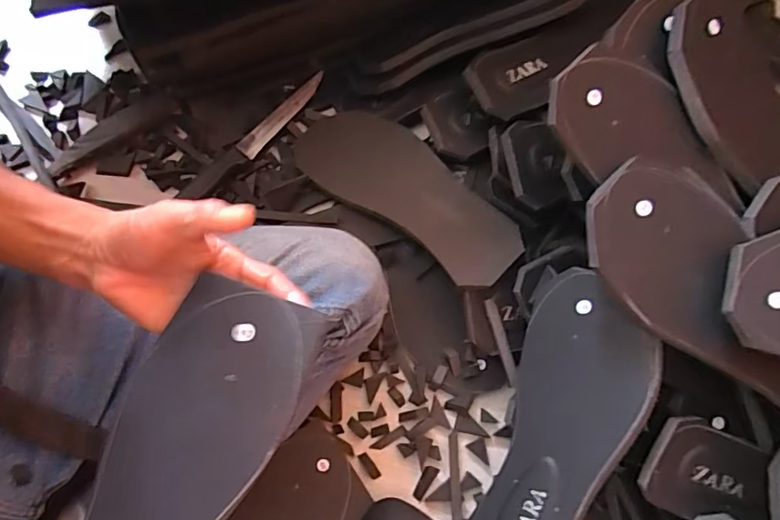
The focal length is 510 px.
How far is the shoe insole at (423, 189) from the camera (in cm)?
50.3
